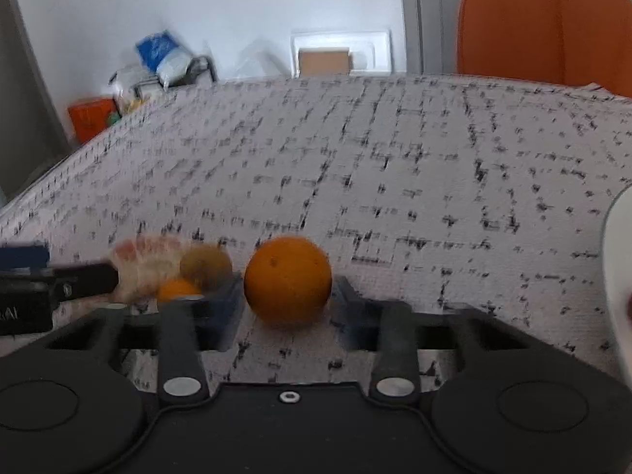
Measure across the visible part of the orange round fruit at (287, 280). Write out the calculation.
Actual size ~ 3.6 cm
Opposite edges: (287, 236), (287, 325)
Size in the image = 325 - 236 = 89 px
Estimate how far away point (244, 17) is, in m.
1.629
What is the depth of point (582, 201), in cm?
18.5
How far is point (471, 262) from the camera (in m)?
0.172
